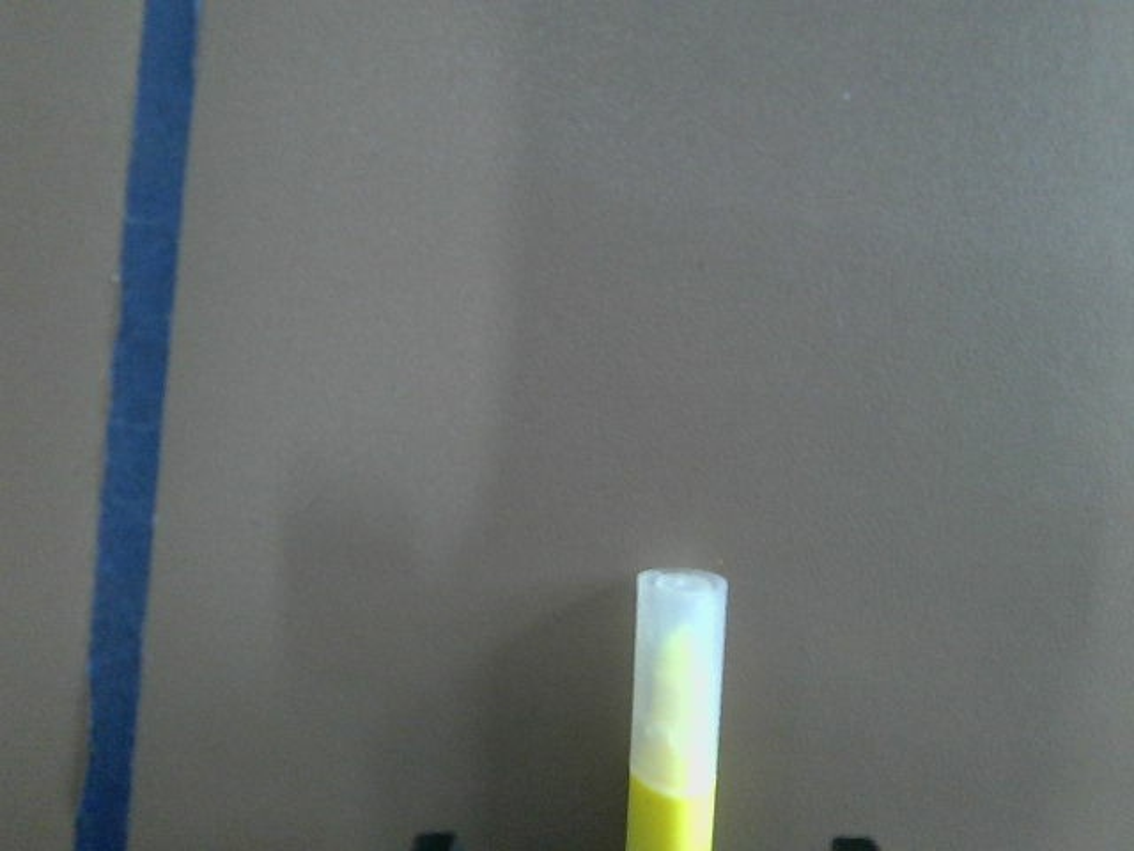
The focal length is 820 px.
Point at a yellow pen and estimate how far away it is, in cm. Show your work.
Location: (679, 708)
Edge pixels: (633, 708), (720, 713)
Size in pixels = √((720 − 633)² + (713 − 708)²) = 87 px
Physical size ≈ 1.5 cm
Distance = focal length × physical size / size in pixels = 820 × 1.5 / 87 = 14.1 cm
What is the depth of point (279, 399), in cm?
14.8
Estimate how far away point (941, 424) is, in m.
0.149
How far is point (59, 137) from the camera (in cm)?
14.3
